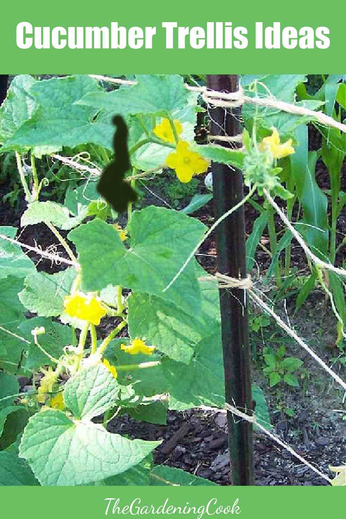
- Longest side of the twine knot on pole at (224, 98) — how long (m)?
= 0.046
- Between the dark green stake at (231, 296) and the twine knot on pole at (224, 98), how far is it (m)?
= 0.239
